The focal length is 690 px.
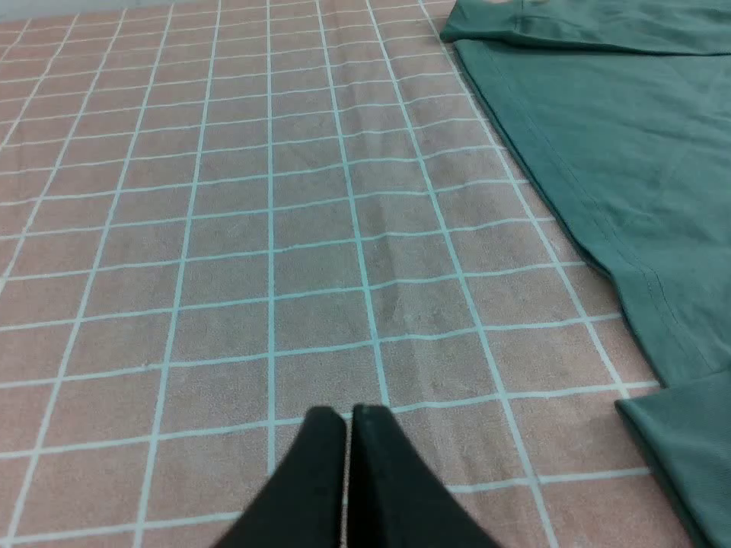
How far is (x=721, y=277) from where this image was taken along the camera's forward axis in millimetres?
334

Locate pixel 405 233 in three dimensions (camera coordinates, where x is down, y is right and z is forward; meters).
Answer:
(-0.022, 0.022, 0.375)

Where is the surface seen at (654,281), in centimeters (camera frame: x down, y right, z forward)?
(0.4, 13.6, 33.3)

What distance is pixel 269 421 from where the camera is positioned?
0.281 metres

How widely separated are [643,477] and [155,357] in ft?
0.684

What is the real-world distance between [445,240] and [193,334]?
140 mm

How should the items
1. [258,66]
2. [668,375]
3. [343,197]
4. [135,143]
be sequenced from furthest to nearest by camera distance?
[258,66] > [135,143] > [343,197] > [668,375]

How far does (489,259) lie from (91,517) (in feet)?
0.715

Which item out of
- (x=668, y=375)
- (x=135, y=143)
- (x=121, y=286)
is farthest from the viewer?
(x=135, y=143)

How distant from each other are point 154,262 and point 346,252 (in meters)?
0.104

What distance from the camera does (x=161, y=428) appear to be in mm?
281

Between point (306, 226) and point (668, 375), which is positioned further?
point (306, 226)

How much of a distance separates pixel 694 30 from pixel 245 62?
35.5cm

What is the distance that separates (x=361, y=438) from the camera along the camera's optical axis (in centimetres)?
10.1

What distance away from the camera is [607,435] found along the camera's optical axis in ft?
0.883

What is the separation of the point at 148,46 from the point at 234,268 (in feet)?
1.115

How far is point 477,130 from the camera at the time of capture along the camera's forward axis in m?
0.458

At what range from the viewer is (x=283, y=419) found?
0.281 metres

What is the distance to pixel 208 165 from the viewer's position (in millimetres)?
444

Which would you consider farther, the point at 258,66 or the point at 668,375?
the point at 258,66

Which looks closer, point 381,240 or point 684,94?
point 381,240

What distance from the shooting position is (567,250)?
35.7 cm

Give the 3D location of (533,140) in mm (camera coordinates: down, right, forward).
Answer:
(-84, 105, 439)
